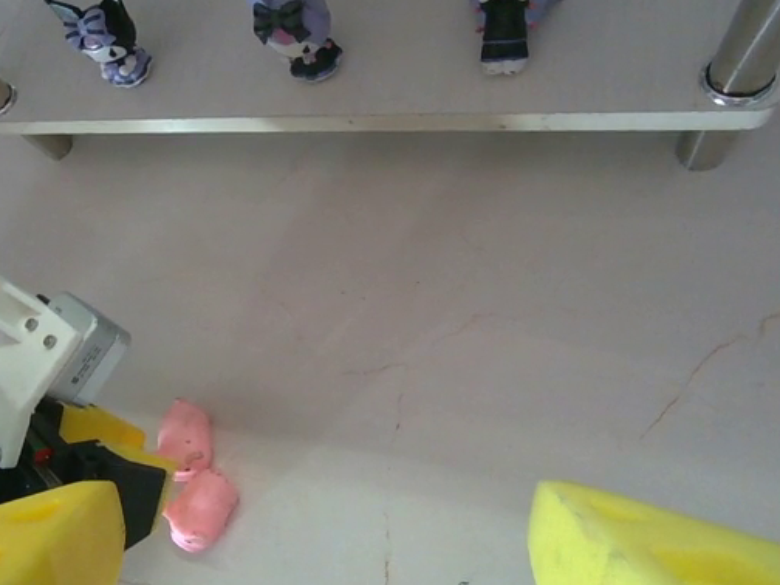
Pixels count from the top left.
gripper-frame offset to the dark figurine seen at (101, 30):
left 13.2 centimeters, then up 5.1 centimeters, then forward 31.8 centimeters
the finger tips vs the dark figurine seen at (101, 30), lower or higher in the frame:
lower
